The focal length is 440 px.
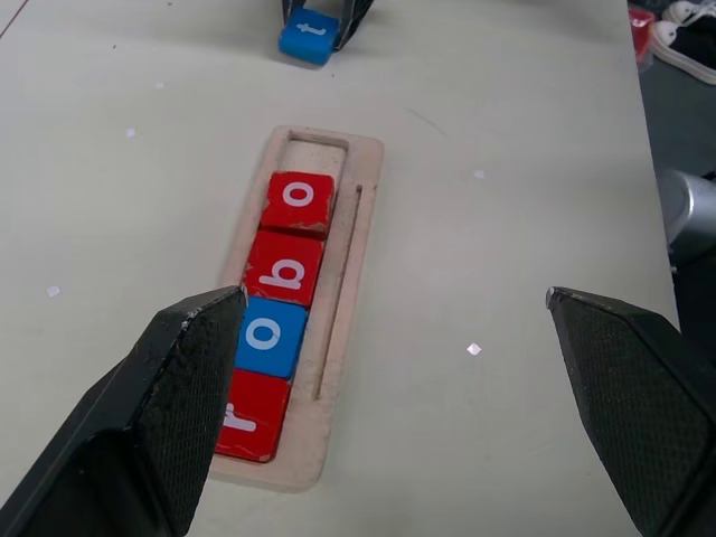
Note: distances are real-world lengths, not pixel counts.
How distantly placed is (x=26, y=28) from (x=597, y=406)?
1.117 feet

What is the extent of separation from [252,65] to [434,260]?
15.7 centimetres

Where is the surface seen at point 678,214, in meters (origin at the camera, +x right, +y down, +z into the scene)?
(0.247, -0.044, 0.335)

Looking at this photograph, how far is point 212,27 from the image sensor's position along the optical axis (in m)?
0.265

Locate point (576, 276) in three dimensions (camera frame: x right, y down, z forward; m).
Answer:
(0.103, 0.003, 0.207)

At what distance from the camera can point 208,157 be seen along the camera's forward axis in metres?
0.226

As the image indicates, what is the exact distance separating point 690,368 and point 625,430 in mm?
16

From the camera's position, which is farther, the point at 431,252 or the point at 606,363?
the point at 431,252

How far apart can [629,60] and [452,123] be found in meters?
0.133

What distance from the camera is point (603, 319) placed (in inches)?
3.15

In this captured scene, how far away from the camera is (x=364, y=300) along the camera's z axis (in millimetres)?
197

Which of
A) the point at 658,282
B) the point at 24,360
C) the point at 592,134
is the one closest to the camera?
the point at 24,360

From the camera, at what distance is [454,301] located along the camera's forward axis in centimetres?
19.9

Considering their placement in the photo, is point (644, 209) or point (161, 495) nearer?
point (161, 495)

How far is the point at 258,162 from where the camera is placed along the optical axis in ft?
0.741

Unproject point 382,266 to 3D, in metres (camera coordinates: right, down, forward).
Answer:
(0.011, -0.002, 0.205)

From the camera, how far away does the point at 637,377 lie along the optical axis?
0.071 metres

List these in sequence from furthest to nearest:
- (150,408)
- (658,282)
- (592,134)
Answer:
(592,134)
(658,282)
(150,408)

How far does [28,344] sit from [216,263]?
3.26 inches

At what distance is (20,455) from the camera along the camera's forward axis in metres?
0.165

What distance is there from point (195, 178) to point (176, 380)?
17.4cm

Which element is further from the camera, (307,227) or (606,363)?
(307,227)

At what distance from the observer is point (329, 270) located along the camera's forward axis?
198 mm
